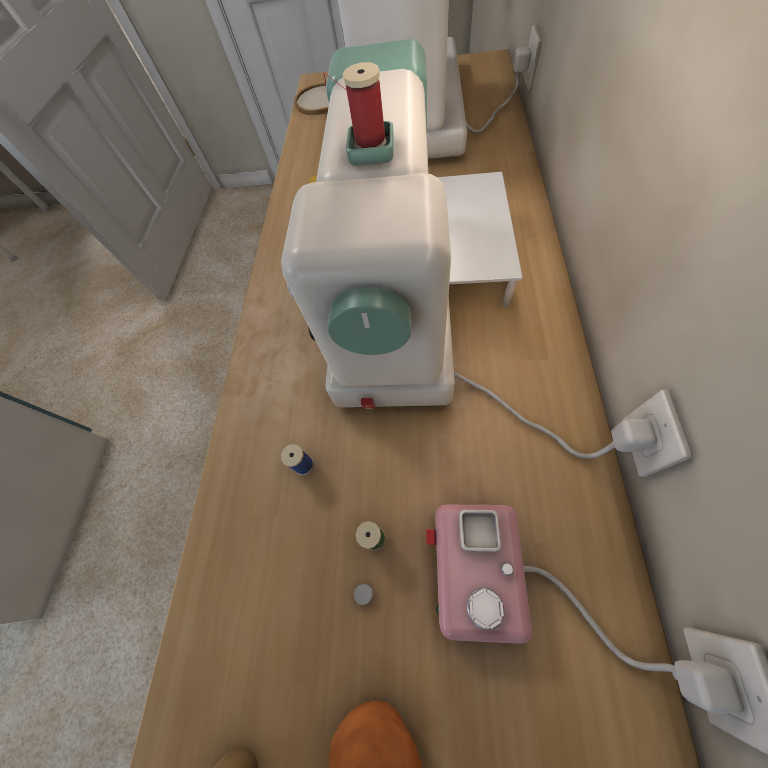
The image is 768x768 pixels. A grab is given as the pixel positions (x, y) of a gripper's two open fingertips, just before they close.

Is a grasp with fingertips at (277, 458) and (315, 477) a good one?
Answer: Yes

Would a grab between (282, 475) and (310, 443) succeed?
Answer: Yes

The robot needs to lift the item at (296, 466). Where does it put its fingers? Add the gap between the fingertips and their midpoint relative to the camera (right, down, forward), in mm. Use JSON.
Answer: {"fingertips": [[286, 476], [311, 447]], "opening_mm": 48, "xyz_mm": [-111, 102, 476]}

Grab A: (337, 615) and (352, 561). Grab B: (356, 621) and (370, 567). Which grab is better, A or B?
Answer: B

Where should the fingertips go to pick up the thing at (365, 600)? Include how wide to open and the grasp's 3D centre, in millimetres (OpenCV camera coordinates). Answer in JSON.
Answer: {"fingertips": [[358, 575], [369, 613]], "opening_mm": 42, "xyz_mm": [-23, 243, 419]}

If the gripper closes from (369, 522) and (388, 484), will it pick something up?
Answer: No

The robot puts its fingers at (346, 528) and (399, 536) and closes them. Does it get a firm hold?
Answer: Yes

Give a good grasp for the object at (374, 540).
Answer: [[362, 557], [380, 516]]

